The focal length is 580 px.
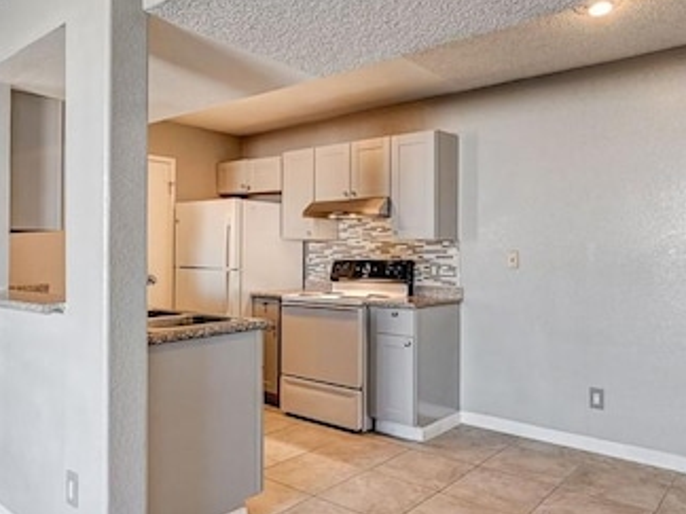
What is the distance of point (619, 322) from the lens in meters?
3.46

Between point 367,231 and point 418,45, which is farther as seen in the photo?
point 367,231

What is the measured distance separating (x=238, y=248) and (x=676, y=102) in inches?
131

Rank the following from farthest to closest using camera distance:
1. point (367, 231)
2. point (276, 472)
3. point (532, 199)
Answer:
point (367, 231) > point (532, 199) > point (276, 472)

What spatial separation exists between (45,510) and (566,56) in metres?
3.45

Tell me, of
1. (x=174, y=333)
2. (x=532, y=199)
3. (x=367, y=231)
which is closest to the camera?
(x=174, y=333)

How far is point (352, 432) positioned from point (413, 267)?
1308 mm

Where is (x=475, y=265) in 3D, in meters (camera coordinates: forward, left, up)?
(4.11, -0.94, -0.06)

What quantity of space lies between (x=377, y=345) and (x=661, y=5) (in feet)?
8.24

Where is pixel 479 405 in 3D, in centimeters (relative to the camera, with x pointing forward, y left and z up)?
(408, -97, -104)

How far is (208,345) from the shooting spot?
2427mm

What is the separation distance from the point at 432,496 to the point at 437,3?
227cm

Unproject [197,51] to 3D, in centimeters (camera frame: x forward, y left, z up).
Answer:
(269, 67, 95)

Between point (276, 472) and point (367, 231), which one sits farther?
point (367, 231)

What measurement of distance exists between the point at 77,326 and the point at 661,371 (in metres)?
3.06

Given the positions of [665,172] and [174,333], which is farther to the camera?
[665,172]

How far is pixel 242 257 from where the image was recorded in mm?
4908

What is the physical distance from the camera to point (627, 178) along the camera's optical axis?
344 centimetres

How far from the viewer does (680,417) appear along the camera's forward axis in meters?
3.24

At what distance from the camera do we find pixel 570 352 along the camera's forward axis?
144 inches

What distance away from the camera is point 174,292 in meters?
5.29

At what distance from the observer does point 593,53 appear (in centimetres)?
332

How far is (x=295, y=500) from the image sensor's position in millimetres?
2855
